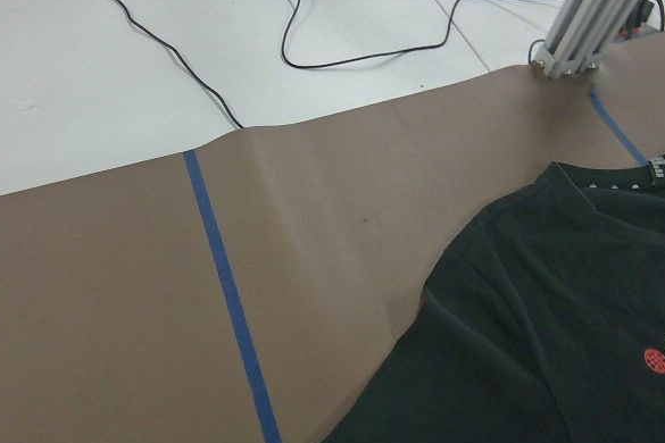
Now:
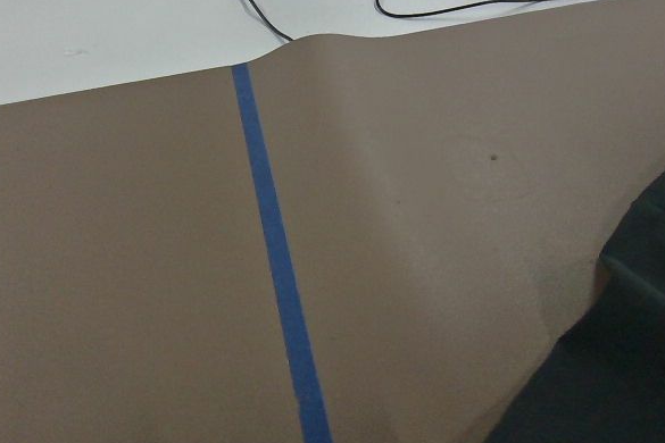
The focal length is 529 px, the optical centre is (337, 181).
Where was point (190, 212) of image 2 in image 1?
[171, 275]
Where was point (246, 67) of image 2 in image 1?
[194, 154]
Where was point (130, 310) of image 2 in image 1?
[143, 346]
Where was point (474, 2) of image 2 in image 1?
[359, 56]
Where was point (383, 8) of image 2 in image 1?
[288, 59]
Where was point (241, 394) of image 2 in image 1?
[221, 390]
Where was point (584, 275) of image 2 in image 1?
[414, 298]
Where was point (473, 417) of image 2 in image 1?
[351, 388]
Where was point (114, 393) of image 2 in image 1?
[144, 398]
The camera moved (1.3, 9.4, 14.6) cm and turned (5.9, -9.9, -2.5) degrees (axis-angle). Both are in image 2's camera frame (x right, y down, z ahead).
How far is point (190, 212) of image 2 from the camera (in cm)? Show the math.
Same point in image 1: (171, 275)
Lens distortion: small
Corrected for the turn = (171, 275) rotated by (-5.9, 9.9, 2.5) degrees = (260, 322)
Shift in y = 322 - 212 = 110 px
Pixels from centre = 322 - 181 = 141 px
Depth = (focal length · move down - pixels from centre · move ahead) / shift = (529 · 9.4 - 141 · 14.6) / 110 = (4972.6 - 2058.6) / 110 = 2914 / 110 = 26.5 cm
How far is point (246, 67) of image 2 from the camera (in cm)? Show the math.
Same point in image 1: (194, 154)
Lens distortion: small
Corrected for the turn = (194, 154) rotated by (-5.9, 9.9, 2.5) degrees = (289, 205)
Shift in y = 205 - 67 = 138 px
Pixels from centre = 205 - 181 = 24 px
Depth = (focal length · move down - pixels from centre · move ahead) / shift = (529 · 9.4 - 24 · 14.6) / 138 = (4972.6 - 350.4) / 138 = 4622.2 / 138 = 33.5 cm
